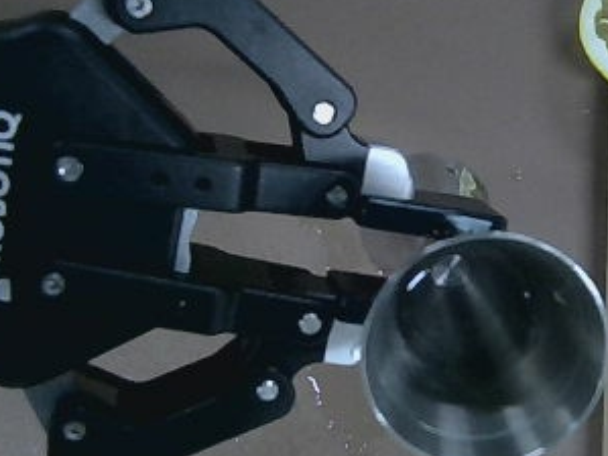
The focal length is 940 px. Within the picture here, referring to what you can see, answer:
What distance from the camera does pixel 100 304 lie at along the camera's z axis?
21.3 cm

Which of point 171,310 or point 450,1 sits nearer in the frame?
point 171,310

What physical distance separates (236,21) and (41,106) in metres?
0.045

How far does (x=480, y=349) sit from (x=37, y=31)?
115mm

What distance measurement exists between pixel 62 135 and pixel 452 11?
0.243 metres

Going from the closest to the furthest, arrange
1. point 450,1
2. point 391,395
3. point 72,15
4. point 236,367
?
1. point 391,395
2. point 72,15
3. point 236,367
4. point 450,1

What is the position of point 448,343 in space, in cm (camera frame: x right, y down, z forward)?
(3.2, 2.5, 20.6)

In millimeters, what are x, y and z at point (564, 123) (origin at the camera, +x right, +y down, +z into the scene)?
(112, -45, 398)

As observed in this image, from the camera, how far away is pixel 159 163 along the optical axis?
207mm

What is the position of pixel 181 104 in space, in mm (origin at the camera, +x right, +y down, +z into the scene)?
(-53, -53, 417)

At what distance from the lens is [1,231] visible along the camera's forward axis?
0.680 feet

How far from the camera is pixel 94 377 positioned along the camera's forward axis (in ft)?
0.769

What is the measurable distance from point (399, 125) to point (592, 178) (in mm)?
87

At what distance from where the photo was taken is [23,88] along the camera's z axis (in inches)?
7.99

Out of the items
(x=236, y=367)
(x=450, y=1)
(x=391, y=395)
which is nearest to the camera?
(x=391, y=395)

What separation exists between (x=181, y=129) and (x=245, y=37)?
0.025 m

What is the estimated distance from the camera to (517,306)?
0.201 metres

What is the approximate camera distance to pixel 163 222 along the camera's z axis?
211 millimetres

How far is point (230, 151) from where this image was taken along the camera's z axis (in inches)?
8.45

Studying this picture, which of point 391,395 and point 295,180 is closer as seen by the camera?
point 391,395

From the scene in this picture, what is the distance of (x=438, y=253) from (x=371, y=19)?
0.782 feet

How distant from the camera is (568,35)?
0.399 meters
